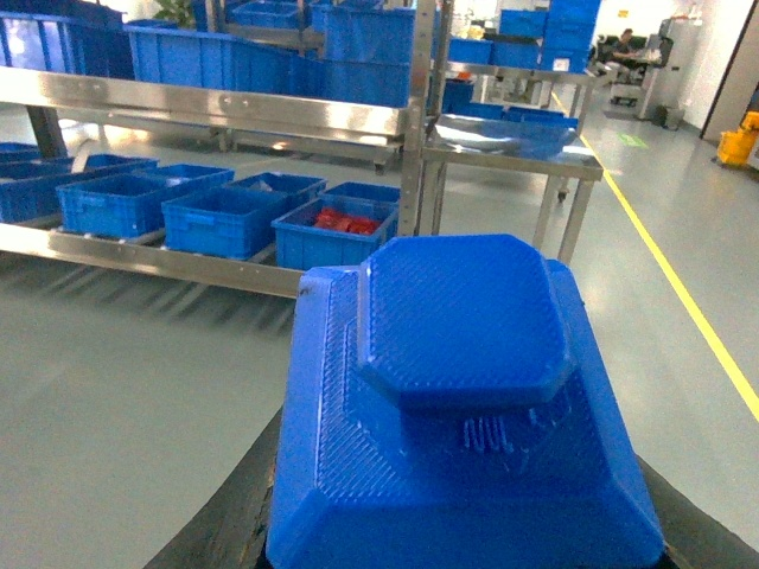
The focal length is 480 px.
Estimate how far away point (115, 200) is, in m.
1.719
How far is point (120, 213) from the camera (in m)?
1.738
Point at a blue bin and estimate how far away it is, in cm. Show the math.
Pixel: (454, 438)
Opposite edges: (285, 402), (616, 402)
Size in pixels = 616 − 285 = 331 px
Physical size ≈ 4.7 cm
Depth = focal length × physical size ÷ size in pixels = 480 × 4.7 ÷ 331 = 6.8 cm
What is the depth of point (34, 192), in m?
1.823
